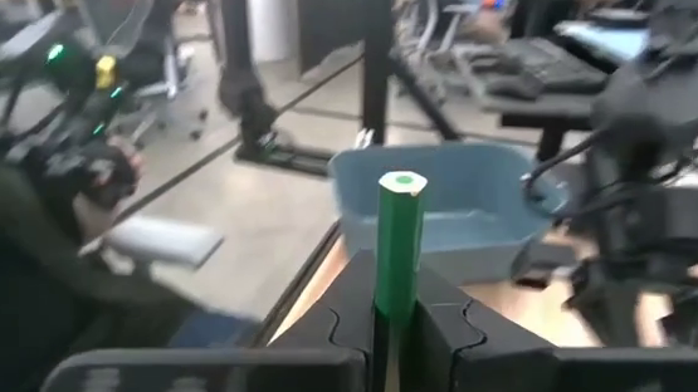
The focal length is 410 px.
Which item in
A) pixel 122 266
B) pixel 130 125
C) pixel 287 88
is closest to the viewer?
pixel 122 266

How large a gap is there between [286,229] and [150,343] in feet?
4.732

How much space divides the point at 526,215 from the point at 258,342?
0.382 meters

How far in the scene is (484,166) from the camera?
2.000 ft

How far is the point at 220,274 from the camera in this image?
5.873 feet

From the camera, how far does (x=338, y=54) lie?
439.0 cm

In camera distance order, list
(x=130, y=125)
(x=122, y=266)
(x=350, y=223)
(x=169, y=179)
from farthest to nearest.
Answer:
(x=130, y=125), (x=169, y=179), (x=122, y=266), (x=350, y=223)

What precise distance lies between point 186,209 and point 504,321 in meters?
2.341

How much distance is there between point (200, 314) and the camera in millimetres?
706

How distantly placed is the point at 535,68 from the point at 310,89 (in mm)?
3006

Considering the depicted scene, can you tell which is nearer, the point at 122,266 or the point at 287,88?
the point at 122,266

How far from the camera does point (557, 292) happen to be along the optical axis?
51.7 centimetres

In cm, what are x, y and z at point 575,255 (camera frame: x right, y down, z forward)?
(15.9, 4.2, 28.9)

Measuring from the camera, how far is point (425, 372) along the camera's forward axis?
0.237ft

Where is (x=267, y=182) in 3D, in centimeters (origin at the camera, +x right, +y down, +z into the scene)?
(-50.2, -8.1, 249.1)

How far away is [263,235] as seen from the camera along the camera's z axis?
6.674ft

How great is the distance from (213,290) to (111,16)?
223.5 cm

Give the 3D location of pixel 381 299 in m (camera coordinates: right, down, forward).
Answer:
(0.006, 0.020, 0.078)

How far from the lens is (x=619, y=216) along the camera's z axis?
30.7cm

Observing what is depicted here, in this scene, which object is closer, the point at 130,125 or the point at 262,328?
the point at 262,328

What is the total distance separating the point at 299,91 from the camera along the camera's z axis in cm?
376.8

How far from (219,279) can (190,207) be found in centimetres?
63.4

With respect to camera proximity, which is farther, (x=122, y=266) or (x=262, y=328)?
(x=122, y=266)
